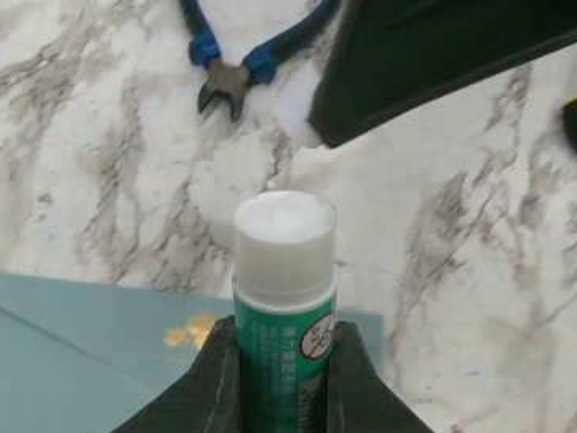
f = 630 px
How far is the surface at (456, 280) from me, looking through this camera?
38.8 cm
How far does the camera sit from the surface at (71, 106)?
40.4 cm
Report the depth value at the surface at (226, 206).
38.9 cm
